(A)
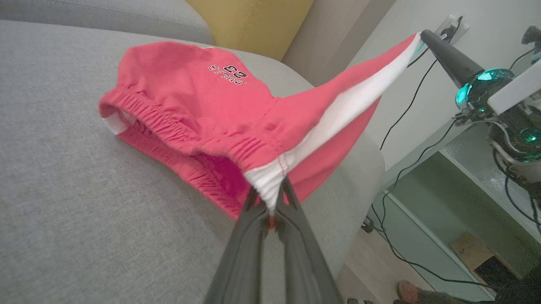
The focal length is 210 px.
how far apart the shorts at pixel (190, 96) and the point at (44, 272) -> 16.7 cm
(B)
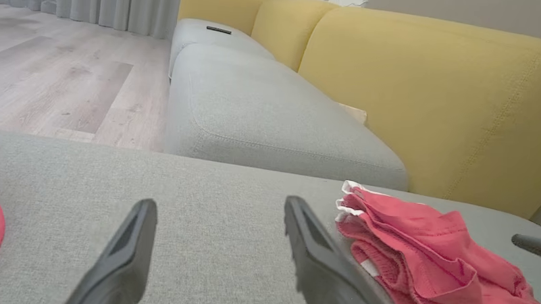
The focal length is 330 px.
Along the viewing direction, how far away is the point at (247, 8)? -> 275.7 cm
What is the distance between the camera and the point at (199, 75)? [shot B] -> 100.2 cm
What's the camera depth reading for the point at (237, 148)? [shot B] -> 68.4 cm
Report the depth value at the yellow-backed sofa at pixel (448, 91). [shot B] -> 86.1 cm
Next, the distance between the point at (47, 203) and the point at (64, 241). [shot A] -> 3.0 cm
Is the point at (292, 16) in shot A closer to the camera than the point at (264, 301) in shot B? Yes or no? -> no
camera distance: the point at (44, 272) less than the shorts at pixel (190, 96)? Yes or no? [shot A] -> yes
